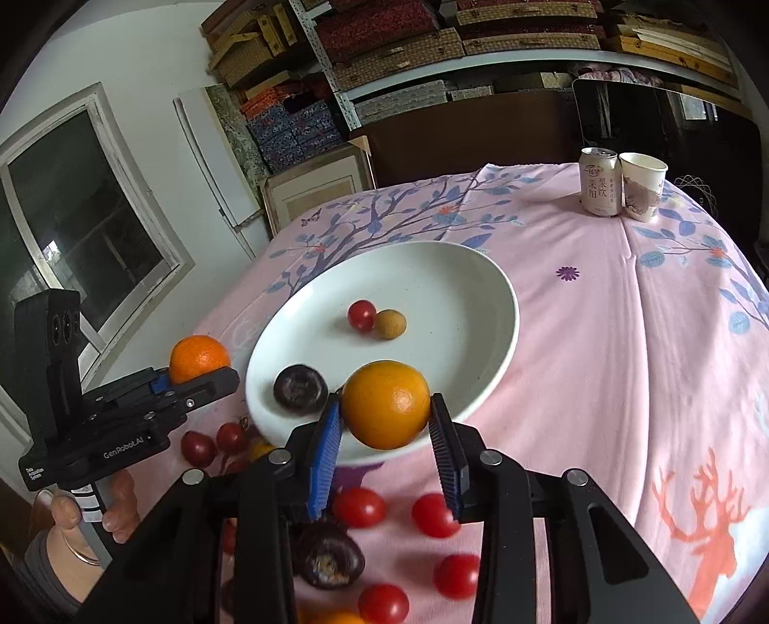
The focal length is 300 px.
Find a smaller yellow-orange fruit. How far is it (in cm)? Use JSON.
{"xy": [386, 404], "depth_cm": 11.4}
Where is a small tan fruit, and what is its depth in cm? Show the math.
Location: (390, 324)
Edges: (375, 324), (406, 324)
Apparent size = 406 − 375 = 31 px
True size ≈ 2.9 cm
Distance = focal length × true size / apparent size = 300 × 2.9 / 31 = 28.1 cm
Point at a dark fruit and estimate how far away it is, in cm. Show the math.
Location: (300, 388)
Edges: (294, 412), (308, 366)
Apparent size = √((308 − 294)² + (412 − 366)²) = 48 px
True size ≈ 4.0 cm
Distance = focal length × true size / apparent size = 300 × 4.0 / 48 = 25.0 cm
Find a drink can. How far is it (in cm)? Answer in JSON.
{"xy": [598, 181], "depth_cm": 28.2}
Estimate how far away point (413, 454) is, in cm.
19.6
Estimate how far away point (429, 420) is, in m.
0.120
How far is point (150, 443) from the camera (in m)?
0.104
